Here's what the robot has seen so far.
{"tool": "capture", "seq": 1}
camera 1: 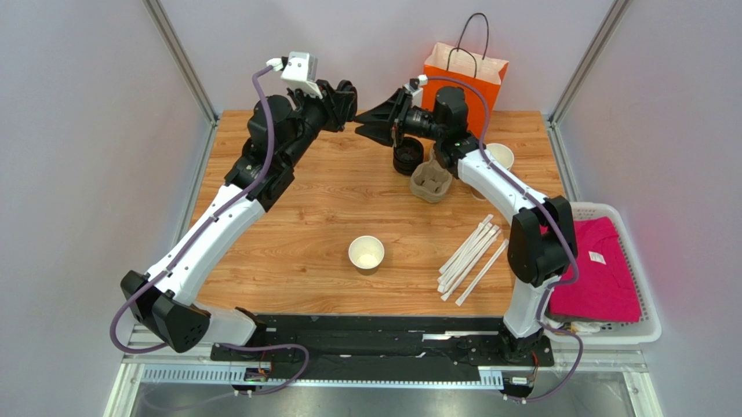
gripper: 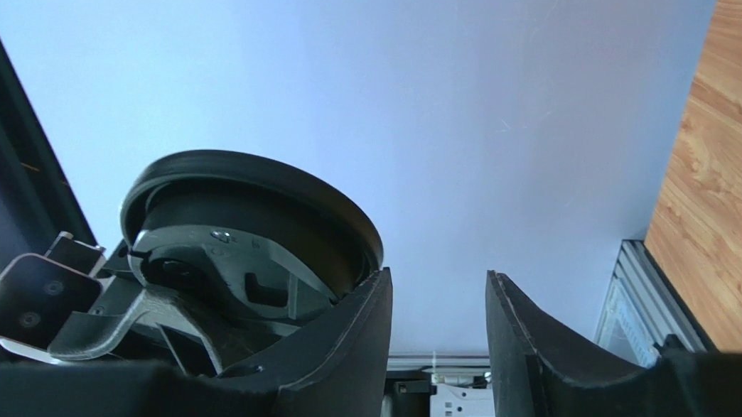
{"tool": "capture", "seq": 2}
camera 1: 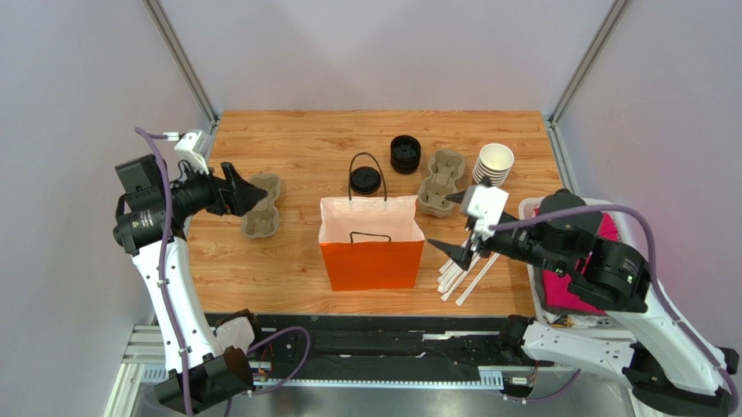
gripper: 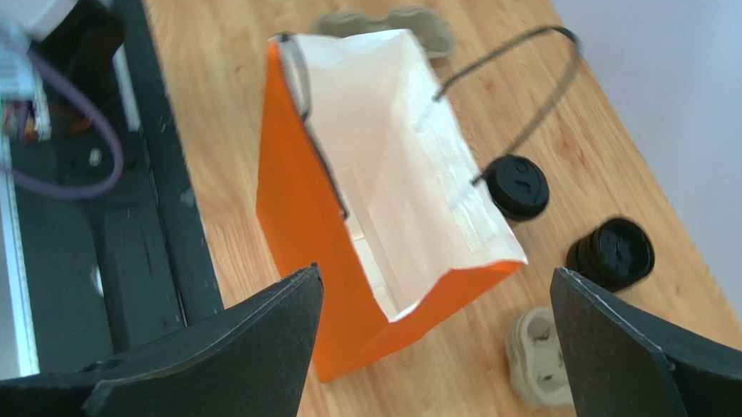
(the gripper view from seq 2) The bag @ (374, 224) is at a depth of 0.513m.
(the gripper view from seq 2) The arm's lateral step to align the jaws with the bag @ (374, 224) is 0.072m left.
